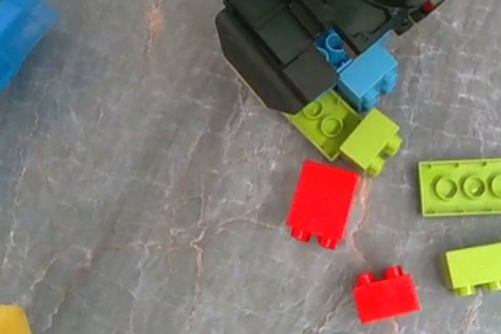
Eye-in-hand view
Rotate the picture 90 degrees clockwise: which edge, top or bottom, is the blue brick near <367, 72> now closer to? bottom
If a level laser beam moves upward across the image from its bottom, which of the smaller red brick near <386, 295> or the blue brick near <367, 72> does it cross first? the smaller red brick
